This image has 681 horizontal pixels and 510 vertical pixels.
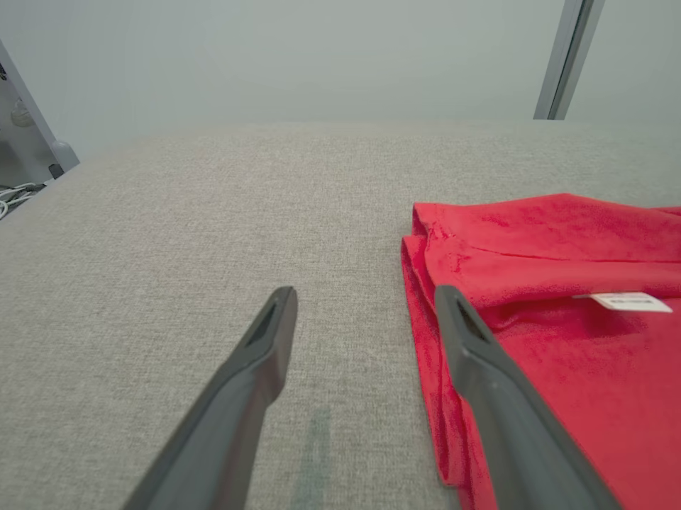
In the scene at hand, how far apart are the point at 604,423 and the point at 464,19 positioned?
0.633 metres

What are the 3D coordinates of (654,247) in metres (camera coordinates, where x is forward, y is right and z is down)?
(0.164, 0.166, -0.004)

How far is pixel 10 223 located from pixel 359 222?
0.937ft

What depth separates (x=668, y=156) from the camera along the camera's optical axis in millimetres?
270

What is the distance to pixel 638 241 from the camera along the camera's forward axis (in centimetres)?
16.7

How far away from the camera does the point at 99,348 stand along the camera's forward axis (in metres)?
0.178

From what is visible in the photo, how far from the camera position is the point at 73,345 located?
181 mm

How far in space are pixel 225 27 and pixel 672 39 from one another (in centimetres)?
75.6

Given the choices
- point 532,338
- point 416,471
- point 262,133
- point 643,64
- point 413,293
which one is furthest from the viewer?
point 643,64

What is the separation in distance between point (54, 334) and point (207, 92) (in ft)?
1.947

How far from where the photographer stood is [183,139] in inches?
15.55

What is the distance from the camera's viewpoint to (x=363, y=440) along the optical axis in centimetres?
13.1

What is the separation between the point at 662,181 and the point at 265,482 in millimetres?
327

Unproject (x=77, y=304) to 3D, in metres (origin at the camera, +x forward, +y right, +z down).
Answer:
(0.203, -0.146, 0.028)

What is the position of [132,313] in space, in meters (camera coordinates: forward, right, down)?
(0.192, -0.109, 0.031)

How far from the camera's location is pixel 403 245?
0.642 feet

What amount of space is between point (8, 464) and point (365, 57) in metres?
0.653

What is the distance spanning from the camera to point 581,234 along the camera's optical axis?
175 mm

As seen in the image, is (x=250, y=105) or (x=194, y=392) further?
(x=250, y=105)

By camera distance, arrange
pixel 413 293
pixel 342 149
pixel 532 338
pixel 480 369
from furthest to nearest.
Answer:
pixel 342 149 > pixel 413 293 > pixel 532 338 > pixel 480 369

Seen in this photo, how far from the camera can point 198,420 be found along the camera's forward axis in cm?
6.4

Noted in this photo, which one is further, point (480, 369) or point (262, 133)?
point (262, 133)

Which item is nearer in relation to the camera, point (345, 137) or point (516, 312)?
point (516, 312)
